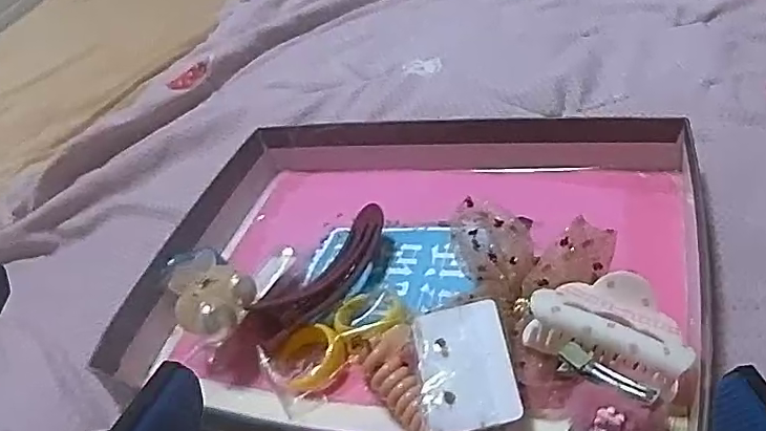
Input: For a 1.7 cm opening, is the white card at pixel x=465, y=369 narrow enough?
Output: no
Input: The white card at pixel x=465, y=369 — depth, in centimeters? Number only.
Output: 28
